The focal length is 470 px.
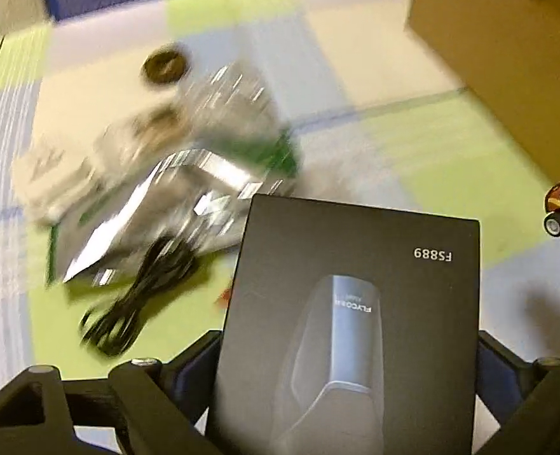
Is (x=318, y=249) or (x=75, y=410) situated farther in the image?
(x=318, y=249)

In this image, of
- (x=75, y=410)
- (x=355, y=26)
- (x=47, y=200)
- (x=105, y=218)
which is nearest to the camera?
(x=75, y=410)

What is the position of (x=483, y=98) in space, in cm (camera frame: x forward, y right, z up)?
(39.4, 18.3, 11.9)

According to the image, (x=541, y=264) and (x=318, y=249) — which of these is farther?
(x=541, y=264)

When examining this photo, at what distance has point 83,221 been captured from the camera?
1.021 feet

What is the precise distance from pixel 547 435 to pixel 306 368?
77mm

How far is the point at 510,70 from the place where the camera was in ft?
1.130

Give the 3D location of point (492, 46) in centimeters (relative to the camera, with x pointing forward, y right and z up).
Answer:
(35.3, 17.7, 15.5)

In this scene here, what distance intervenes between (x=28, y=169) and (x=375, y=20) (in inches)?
15.20

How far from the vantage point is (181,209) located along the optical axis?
0.995 feet

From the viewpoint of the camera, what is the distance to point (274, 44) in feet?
1.500

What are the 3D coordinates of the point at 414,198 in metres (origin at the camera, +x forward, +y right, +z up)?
(0.346, 0.101, 0.022)

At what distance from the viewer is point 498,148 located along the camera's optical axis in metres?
0.375

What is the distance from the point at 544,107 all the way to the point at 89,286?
1.192 ft

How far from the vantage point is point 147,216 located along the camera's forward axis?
29.8 cm

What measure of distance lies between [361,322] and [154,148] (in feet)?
0.879

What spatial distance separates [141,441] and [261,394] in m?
0.061

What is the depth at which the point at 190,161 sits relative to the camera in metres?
0.308

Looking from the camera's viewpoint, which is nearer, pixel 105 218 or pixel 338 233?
pixel 338 233

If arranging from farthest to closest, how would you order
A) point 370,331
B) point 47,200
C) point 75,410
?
1. point 47,200
2. point 370,331
3. point 75,410

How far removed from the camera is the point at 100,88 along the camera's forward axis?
1.398 feet

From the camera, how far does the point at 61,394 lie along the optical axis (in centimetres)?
8.3

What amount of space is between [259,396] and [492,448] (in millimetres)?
78
